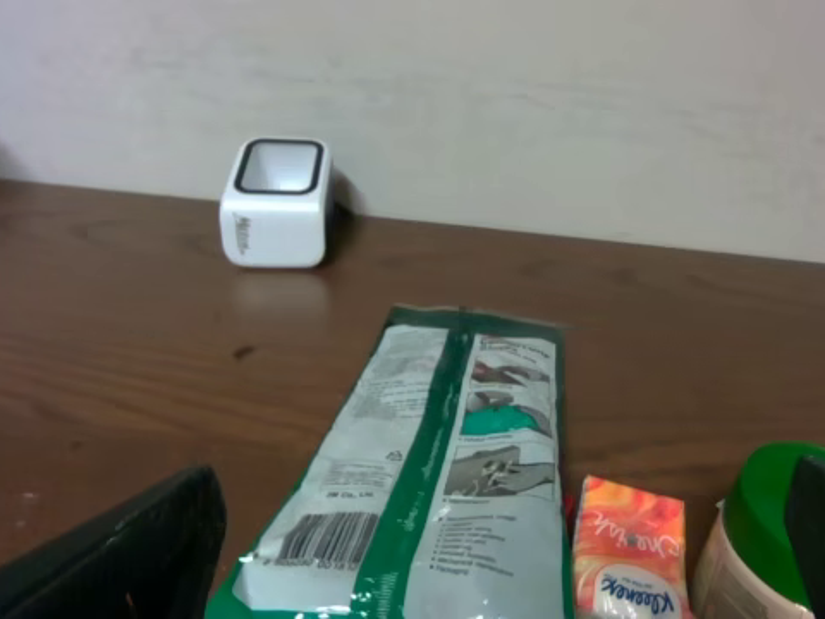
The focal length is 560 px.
Q1. does the gripper need to shift right to line up with the barcode
A1. no

Q2. Along the gripper's pointing direction, how far is the fingertip plane from the barcode?
A2. 9.7 cm along the approach axis.

Q3. How far would the fingers have to move in a straight line to touch the package at 415,533?
A3. approx 15.7 cm

